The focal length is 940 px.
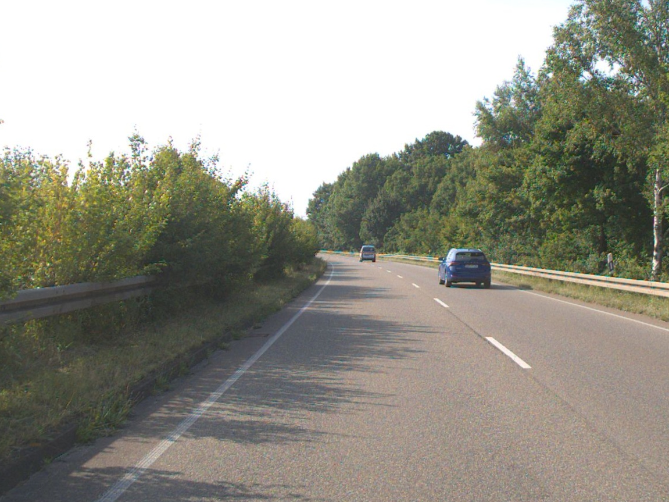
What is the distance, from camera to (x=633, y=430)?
7776 mm

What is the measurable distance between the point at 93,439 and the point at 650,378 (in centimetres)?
652

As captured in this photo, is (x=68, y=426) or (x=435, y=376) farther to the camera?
(x=435, y=376)

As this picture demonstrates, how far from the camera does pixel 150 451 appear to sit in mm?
7193

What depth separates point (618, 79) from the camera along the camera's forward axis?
33376 mm

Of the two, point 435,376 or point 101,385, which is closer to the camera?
point 101,385

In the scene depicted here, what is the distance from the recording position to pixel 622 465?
6611 millimetres

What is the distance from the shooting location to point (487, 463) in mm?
6689

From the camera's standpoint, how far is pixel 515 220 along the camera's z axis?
52.9 m

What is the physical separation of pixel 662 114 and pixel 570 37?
4.36m

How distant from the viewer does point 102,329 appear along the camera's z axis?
483 inches

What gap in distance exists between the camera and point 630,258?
37.2m

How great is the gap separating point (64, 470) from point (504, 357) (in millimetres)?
7693

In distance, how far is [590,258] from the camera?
128 feet

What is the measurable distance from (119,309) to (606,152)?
83.6 feet

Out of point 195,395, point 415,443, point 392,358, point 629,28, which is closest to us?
point 415,443

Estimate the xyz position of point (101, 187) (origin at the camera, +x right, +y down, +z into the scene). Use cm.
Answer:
(-286, -75, 1176)

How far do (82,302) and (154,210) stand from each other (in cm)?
258

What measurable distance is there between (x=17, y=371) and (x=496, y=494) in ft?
16.1

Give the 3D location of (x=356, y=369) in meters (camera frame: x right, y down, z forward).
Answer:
(0.27, 1.43, 11.87)

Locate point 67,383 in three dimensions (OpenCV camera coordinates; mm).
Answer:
(-2395, 1131, 8628)

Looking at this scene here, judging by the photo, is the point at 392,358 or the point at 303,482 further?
the point at 392,358

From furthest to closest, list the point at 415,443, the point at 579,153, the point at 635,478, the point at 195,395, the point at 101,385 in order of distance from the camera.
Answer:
the point at 579,153, the point at 195,395, the point at 101,385, the point at 415,443, the point at 635,478
